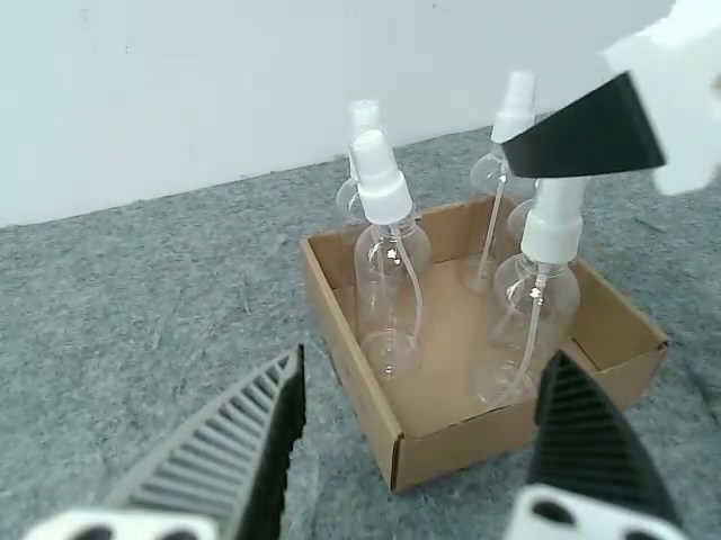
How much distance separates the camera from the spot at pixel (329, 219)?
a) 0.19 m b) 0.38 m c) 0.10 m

b

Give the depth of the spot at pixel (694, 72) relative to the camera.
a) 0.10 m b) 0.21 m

a

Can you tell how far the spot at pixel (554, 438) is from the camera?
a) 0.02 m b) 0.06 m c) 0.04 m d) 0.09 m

d

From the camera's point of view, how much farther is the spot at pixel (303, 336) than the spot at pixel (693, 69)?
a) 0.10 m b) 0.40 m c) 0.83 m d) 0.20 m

d

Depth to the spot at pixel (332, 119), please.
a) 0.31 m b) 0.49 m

b

